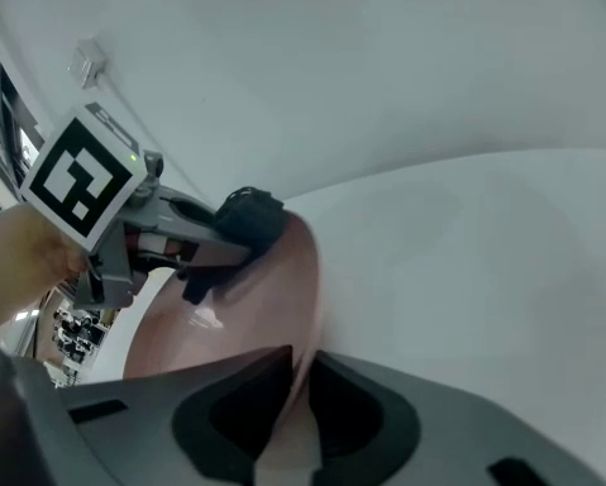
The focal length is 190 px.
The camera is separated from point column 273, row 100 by 267 millimetres.
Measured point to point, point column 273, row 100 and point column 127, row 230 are 282 millimetres apart.
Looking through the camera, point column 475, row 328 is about 87 millimetres away.
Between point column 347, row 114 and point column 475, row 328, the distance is 310 millimetres.
